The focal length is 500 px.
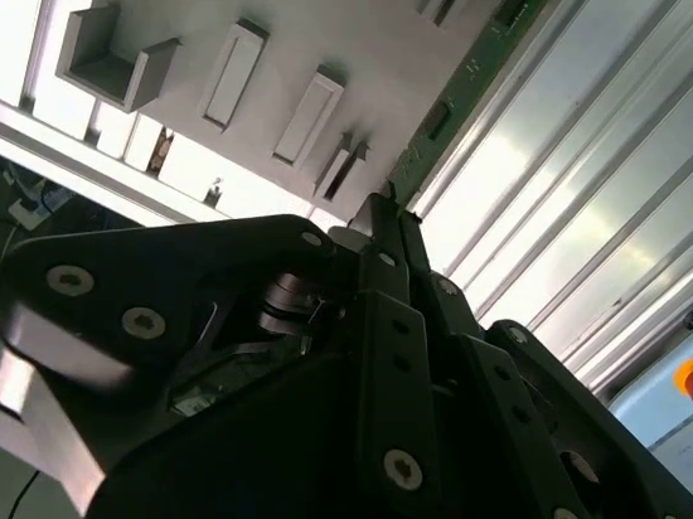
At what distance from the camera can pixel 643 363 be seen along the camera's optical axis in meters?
0.365

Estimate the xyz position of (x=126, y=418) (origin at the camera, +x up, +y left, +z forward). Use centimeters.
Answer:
(-2.3, 3.2, 7.2)

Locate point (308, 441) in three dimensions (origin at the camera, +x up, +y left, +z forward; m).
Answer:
(-0.026, 0.006, 0.073)

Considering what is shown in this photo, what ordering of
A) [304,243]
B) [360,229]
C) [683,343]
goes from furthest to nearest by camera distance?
1. [683,343]
2. [360,229]
3. [304,243]

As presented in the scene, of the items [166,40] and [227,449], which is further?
[166,40]

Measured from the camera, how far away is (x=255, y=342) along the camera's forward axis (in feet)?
0.354

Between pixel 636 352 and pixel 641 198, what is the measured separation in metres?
0.126

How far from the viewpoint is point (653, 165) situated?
29.3 cm

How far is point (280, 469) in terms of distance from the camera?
2.63 inches

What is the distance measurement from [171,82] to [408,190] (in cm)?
17.6

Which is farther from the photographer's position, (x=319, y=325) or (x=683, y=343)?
(x=683, y=343)

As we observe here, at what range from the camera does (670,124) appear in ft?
0.919

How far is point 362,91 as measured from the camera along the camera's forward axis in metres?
0.274

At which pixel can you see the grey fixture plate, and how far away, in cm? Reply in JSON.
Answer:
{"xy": [333, 22], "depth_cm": 25.6}

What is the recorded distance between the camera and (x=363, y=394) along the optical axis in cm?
7.6

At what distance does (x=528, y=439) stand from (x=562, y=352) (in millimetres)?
323

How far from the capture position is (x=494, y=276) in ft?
1.119

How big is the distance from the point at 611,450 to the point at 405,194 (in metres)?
0.100
